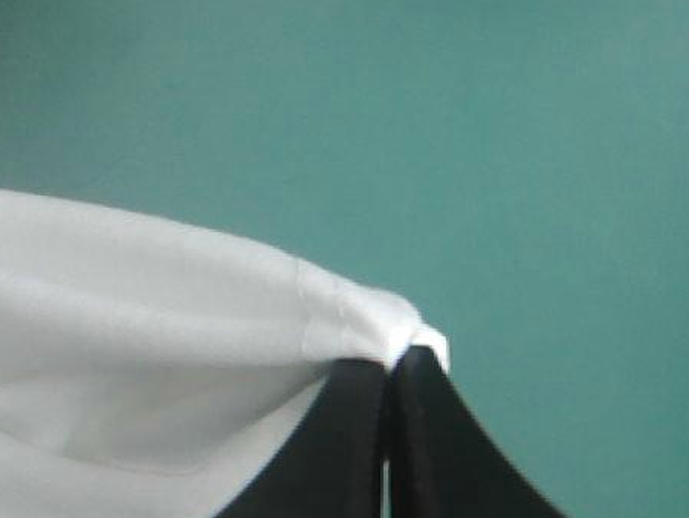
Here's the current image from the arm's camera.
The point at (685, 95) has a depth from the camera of 14.5 inches.
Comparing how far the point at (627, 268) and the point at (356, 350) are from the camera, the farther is the point at (627, 268).
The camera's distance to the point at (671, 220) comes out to 13.9 inches.
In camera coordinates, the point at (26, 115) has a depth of 10.1 inches.
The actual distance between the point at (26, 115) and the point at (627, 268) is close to 10.0 inches.
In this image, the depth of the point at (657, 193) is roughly 13.9 inches.
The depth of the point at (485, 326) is 12.2 inches.
